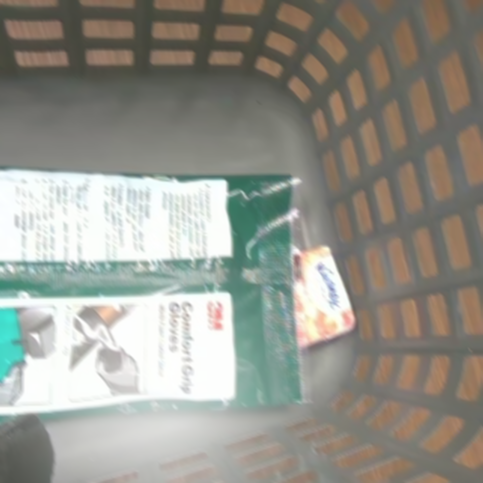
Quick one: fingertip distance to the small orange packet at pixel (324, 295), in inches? 8.0 inches.
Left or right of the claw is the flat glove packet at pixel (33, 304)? Left.
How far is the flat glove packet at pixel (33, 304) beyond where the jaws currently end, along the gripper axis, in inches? 5.9 inches.
